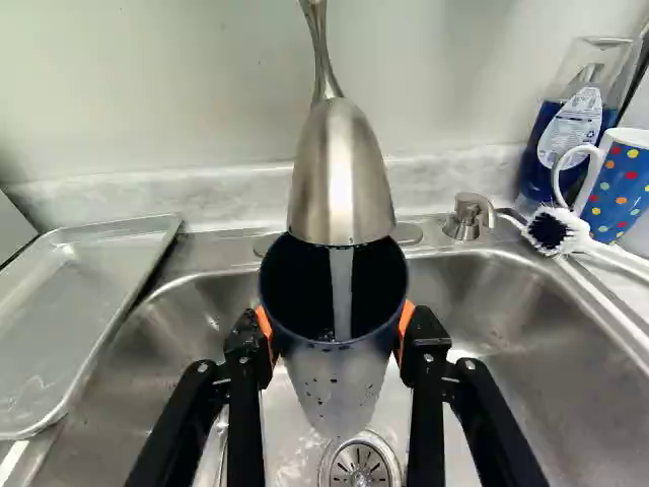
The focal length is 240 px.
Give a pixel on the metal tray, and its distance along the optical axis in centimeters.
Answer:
(76, 314), 29.4 centimeters

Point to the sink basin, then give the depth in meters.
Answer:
[516, 314], 0.365 meters

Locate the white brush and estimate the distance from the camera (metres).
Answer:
(568, 237), 0.312 metres

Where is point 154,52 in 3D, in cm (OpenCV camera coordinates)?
(-22.9, -25.8, 30.1)

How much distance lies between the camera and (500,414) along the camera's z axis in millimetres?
97

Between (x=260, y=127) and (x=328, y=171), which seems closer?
(x=328, y=171)

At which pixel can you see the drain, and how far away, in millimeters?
(361,469), 342 millimeters

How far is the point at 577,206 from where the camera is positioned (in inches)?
13.21

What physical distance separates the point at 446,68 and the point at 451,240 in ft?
0.805

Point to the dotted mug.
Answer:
(621, 187)

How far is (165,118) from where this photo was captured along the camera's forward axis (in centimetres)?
35.0

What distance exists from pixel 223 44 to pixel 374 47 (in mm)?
194

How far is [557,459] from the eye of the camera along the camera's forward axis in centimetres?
29.5

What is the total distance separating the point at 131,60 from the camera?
0.304m

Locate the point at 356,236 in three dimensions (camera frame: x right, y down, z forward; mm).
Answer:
(9, -7, 100)

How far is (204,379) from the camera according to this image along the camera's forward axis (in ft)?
0.374

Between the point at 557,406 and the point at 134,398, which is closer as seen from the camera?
the point at 134,398

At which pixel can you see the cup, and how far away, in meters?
(339, 392), 0.127 meters

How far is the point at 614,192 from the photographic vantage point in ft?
0.968

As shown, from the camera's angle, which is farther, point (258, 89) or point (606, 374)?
point (258, 89)

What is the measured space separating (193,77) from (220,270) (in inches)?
10.36

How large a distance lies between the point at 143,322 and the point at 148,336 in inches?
0.76

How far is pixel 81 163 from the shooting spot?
14.90 inches
